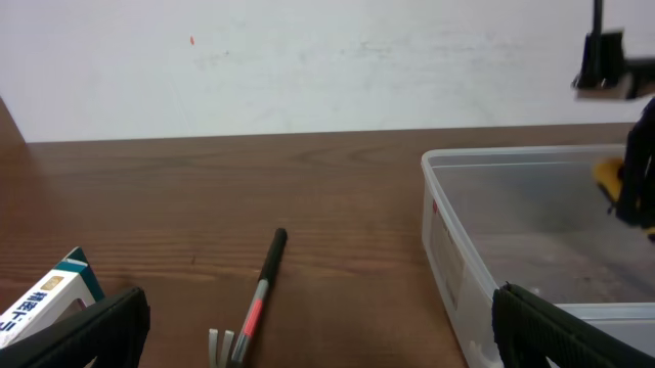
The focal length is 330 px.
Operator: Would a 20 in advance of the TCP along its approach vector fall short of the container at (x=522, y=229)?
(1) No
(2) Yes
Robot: 1
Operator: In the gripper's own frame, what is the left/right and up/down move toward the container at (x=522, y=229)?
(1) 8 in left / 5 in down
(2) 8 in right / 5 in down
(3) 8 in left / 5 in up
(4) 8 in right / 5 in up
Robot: 2
